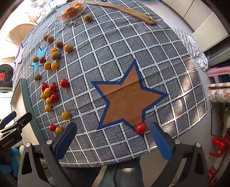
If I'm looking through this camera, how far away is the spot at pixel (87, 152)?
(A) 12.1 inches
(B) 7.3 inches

(B)

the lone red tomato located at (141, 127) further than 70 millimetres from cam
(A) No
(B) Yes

(B)

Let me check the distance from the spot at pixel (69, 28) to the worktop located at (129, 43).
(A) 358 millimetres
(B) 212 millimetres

(B)

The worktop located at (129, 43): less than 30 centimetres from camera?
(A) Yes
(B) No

(A)

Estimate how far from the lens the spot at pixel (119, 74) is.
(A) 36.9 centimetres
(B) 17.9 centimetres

(B)

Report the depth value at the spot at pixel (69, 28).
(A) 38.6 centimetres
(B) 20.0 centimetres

(B)

